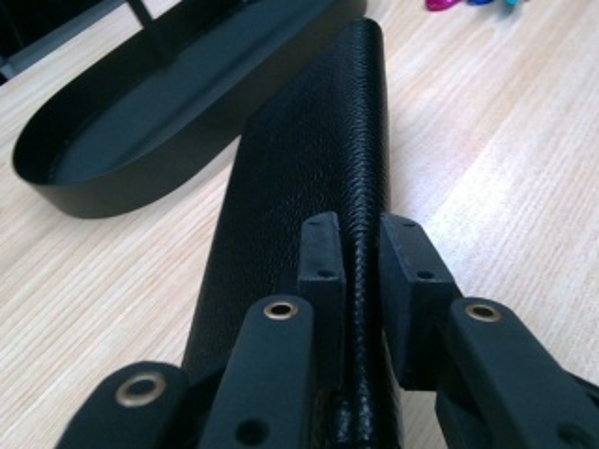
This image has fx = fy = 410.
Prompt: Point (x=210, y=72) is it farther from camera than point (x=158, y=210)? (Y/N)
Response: Y

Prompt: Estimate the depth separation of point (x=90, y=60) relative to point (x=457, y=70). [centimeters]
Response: 19.4 centimeters

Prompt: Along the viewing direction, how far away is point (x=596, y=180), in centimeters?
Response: 16.3 centimeters

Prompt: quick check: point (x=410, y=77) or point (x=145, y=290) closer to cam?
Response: Point (x=145, y=290)

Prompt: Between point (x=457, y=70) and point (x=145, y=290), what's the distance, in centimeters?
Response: 21.2 centimeters

